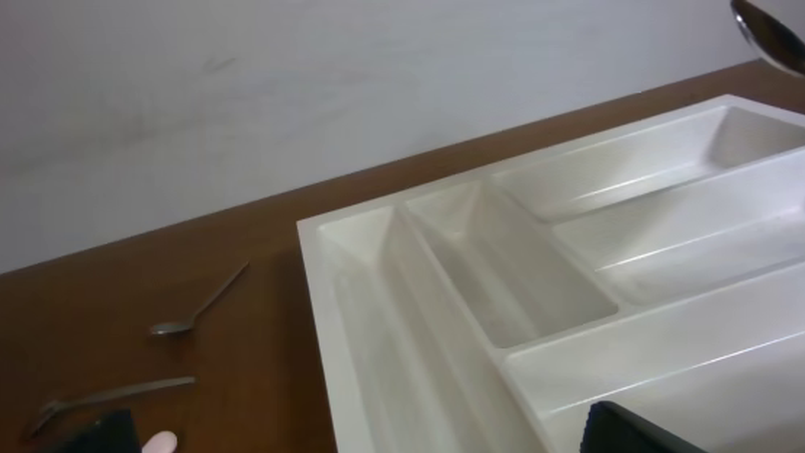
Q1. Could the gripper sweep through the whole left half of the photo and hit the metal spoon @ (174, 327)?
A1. yes

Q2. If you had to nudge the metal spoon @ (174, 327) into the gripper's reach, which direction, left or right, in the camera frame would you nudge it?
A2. right

